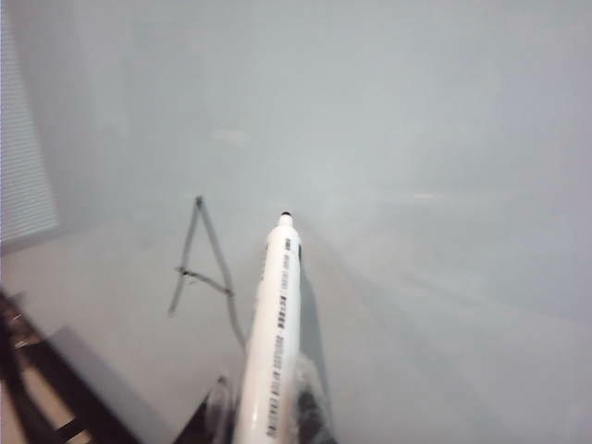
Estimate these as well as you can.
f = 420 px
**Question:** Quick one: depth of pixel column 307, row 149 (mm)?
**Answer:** 189 millimeters

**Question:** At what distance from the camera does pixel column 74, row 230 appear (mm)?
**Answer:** 404 millimeters

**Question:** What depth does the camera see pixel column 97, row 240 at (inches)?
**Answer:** 14.8 inches

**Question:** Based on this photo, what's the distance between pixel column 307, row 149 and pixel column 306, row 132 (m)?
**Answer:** 0.007 meters

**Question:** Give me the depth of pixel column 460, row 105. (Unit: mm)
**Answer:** 147 millimeters

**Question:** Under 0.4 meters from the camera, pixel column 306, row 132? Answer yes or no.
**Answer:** yes

